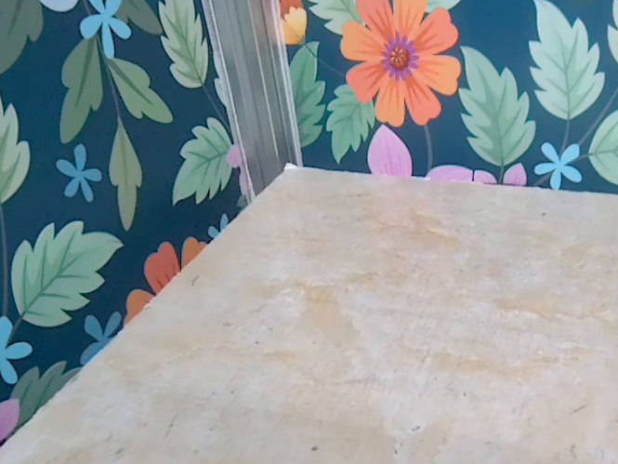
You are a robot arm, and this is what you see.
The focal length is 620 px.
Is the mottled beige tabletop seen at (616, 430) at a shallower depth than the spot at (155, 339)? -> yes
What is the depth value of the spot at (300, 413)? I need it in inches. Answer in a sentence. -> The spot at (300, 413) lies at roughly 11.3 inches from the camera.
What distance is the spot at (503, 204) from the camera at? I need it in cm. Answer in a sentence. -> The distance from the camera to the spot at (503, 204) is 42.2 centimetres.
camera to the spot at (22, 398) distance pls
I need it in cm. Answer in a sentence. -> From the lens, the spot at (22, 398) is about 36.9 centimetres away.
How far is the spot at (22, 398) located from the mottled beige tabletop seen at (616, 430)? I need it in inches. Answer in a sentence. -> The mottled beige tabletop seen at (616, 430) lies at a distance from the spot at (22, 398) of about 12.4 inches.
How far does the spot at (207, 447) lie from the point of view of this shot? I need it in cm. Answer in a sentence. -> The spot at (207, 447) appears at a camera distance of 27.9 centimetres.
